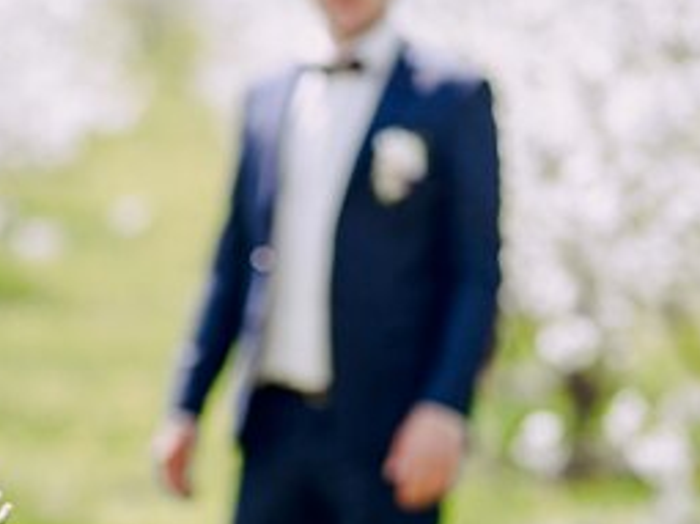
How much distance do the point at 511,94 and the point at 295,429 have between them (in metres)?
5.80

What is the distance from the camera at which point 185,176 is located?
38.9 m

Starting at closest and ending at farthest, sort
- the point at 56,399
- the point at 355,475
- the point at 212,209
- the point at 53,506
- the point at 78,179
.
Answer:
the point at 355,475 < the point at 53,506 < the point at 56,399 < the point at 212,209 < the point at 78,179

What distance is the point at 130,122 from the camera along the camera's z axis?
47.0 meters

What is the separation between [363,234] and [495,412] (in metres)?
8.97

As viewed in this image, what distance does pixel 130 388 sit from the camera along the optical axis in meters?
16.2

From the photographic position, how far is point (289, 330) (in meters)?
5.54

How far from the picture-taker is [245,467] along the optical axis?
18.4 ft

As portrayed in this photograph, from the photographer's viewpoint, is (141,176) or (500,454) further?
(141,176)

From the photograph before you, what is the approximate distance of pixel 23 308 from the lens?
68.4 feet

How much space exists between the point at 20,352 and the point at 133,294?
4.96m

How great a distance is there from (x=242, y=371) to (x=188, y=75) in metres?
62.3

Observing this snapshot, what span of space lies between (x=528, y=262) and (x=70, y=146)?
75.7 feet

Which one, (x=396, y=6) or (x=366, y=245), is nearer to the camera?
(x=366, y=245)

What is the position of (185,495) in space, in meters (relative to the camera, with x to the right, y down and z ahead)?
(-0.45, 0.64, 5.77)

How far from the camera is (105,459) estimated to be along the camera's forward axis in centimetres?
1305

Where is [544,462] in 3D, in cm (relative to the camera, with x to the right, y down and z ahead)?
(114, 118, 1254)

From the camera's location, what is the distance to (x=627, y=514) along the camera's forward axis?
37.6 ft

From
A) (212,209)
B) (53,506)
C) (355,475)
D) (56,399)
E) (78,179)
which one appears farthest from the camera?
(78,179)

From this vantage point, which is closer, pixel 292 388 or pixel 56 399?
pixel 292 388

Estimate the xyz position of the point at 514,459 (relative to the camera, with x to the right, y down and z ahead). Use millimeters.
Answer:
(995, 1197, 12916)

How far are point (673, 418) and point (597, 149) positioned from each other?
2453 millimetres

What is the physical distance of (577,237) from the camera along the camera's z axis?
436 inches
